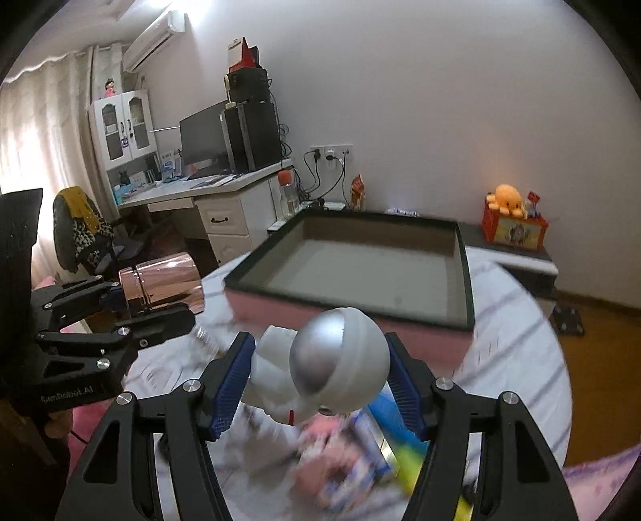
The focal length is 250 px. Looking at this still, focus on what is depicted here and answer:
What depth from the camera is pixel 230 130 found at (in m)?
1.03

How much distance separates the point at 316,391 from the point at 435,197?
1.34 m

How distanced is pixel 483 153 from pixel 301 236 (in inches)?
43.80

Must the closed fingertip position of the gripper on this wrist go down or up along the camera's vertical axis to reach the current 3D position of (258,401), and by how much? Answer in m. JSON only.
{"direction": "down", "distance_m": 0.025}

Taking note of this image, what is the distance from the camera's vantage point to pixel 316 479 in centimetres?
13.0

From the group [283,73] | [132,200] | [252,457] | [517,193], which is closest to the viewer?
[252,457]

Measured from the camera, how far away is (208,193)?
3.467 ft

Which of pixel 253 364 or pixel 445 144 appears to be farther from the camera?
pixel 445 144

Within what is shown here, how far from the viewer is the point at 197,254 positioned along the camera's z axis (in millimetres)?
2102

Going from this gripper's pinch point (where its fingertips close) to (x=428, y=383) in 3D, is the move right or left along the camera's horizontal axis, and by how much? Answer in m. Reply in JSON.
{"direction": "right", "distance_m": 0.037}

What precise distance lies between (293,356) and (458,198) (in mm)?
1343

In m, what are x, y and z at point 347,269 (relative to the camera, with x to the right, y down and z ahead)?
(0.048, -0.008, 0.368)

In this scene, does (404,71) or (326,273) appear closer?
(326,273)

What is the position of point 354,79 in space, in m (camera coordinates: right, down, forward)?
(0.199, -0.997, 0.960)

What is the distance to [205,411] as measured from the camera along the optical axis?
64 mm

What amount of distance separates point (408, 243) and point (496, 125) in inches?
41.97

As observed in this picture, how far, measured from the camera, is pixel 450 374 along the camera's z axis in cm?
20.3

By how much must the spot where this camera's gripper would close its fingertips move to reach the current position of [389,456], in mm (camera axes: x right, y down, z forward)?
(54, 99, 13)

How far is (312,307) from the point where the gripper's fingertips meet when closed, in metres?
0.11

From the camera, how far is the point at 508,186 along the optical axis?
822mm

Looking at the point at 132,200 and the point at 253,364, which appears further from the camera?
the point at 132,200

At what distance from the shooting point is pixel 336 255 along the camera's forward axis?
0.40 meters

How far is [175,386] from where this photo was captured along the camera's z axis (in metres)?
0.22

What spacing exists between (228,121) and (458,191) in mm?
1227

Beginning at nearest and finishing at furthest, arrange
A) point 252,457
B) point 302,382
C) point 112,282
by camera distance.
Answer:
1. point 302,382
2. point 112,282
3. point 252,457

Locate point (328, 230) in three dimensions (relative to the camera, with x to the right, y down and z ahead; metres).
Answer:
(0.023, -0.081, 0.447)

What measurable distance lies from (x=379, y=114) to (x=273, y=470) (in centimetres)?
135.8
